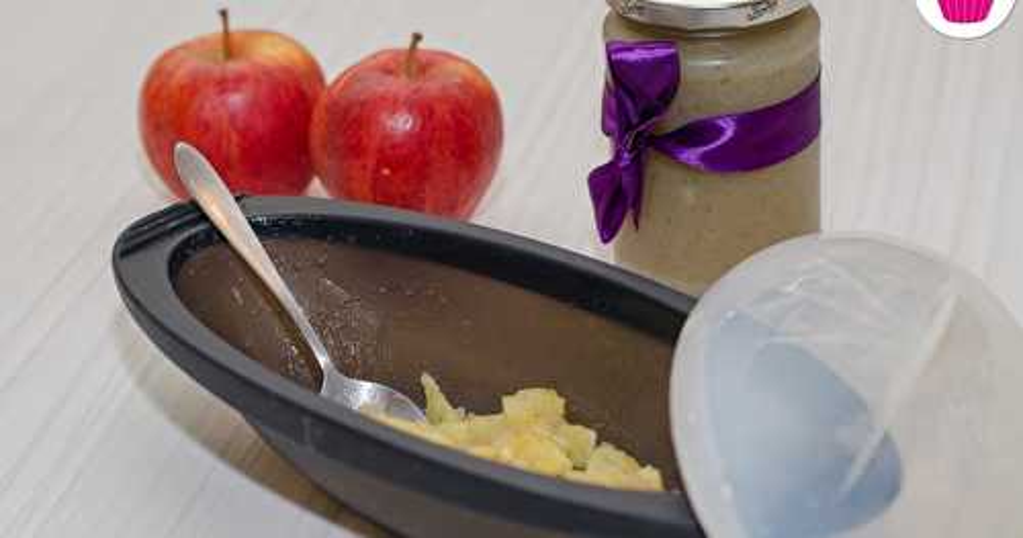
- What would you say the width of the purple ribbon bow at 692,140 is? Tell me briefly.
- Around 2.9 inches, I'd say.
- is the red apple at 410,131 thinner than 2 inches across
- no
